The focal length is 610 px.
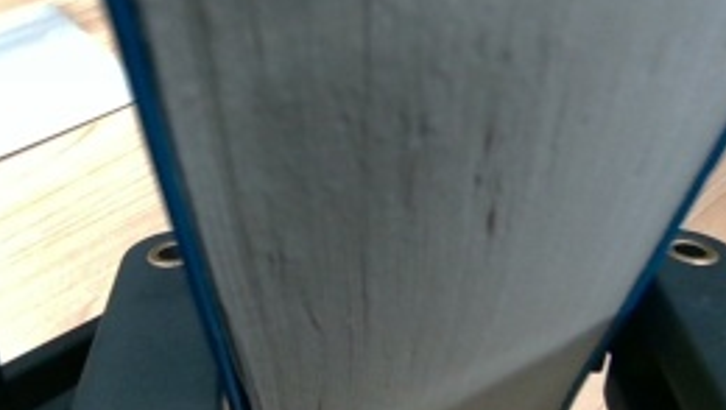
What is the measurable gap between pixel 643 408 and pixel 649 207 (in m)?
0.03

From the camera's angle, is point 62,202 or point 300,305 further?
point 62,202

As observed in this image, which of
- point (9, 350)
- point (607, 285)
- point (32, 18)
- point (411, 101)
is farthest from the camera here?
point (32, 18)

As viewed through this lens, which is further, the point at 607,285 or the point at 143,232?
the point at 143,232

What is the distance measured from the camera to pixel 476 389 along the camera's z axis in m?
0.08

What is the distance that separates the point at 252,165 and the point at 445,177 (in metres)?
0.02

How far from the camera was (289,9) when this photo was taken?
0.135ft

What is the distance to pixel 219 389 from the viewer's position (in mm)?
61

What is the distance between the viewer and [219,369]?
0.204ft

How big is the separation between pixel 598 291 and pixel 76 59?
325mm

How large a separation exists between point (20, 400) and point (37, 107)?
265mm

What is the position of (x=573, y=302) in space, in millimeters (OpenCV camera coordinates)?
(24, 11, 69)

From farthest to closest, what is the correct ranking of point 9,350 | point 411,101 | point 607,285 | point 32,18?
point 32,18 > point 9,350 > point 607,285 > point 411,101

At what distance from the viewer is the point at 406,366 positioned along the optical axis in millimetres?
70

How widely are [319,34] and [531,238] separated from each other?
0.03 m

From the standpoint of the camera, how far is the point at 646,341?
72 millimetres

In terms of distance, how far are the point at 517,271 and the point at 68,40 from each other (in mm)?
345

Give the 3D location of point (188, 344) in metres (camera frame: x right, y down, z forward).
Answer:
(-0.019, 0.015, 0.066)

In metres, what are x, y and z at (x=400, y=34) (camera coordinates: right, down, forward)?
(0.003, -0.013, 0.044)

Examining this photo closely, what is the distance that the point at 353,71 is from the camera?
45 mm

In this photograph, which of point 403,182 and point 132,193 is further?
point 132,193

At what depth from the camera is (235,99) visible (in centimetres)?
4.4

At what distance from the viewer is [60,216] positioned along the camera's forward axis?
0.797 ft
